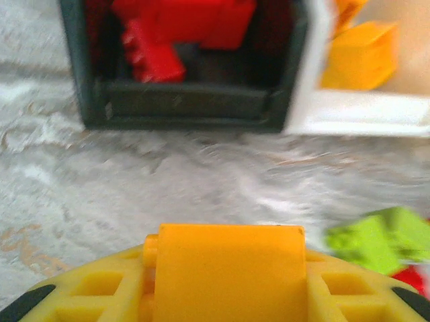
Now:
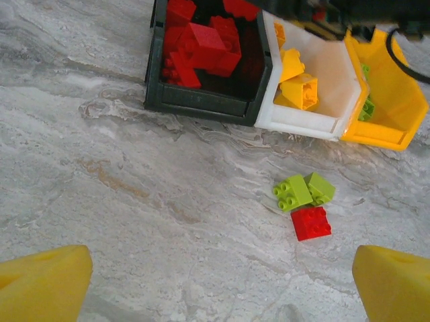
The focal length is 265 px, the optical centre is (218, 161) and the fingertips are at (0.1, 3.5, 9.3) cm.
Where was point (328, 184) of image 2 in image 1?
[424, 225]
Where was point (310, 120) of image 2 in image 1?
[383, 109]
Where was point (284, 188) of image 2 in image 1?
[346, 242]
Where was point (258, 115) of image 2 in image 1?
[289, 114]
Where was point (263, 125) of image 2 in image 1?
[299, 129]
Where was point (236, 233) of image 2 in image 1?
out of view
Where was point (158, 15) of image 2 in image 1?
out of view
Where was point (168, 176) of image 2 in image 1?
[142, 237]
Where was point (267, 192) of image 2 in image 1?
[315, 243]
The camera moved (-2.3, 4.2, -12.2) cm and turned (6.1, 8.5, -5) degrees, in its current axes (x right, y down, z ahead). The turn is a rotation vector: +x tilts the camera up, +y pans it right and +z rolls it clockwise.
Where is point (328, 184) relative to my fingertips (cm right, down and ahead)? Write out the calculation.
In image 1: (424, 225)
Lens distortion: small
Without the rotation = (424, 225) rotated by (-6.1, -8.5, 5) degrees = (366, 263)
Shift in y = 263 - 184 = 79 px
Pixels from centre = 263 - 161 = 102 px
Depth = (focal length × move down - pixels from centre × move ahead) / shift = (265 × 4.2 - 102 × (-12.2)) / 79 = (1113 - (-1244.4)) / 79 = 2357.4 / 79 = 29.8 cm
Right of the camera = (x - centre x) × depth / focal length = (328 - 218) × 29.8 / 265 = 12.4 cm
Down from the camera = (y - centre y) × depth / focal length = (184 - 161) × 29.8 / 265 = 2.6 cm
From the fingertips = (right, down, depth) - fingertips = (12.4, 2.6, 29.8) - (0.1, 3.5, 9.3) = (12.3, -0.9, 20.5) cm
Between the fingers? no
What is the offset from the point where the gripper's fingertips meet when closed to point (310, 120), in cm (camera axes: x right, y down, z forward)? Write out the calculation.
In image 1: (383, 109)
Lens distortion: small
Without the rotation = (383, 109) rotated by (-6.1, -8.5, 5) degrees = (334, 152)
Shift in y = 152 - 120 = 32 px
Pixels from centre = 152 - 161 = -9 px
Depth = (focal length × move down - pixels from centre × move ahead) / shift = (265 × 4.2 - (-9) × (-12.2)) / 32 = (1113 - 109.8) / 32 = 1003.2 / 32 = 31.4 cm
Right of the camera = (x - centre x) × depth / focal length = (310 - 218) × 31.4 / 265 = 10.9 cm
Down from the camera = (y - centre y) × depth / focal length = (120 - 161) × 31.4 / 265 = -4.9 cm
From the fingertips = (right, down, depth) - fingertips = (10.9, -4.9, 31.4) - (0.1, 3.5, 9.3) = (10.8, -8.4, 22.1) cm
Between the fingers? no
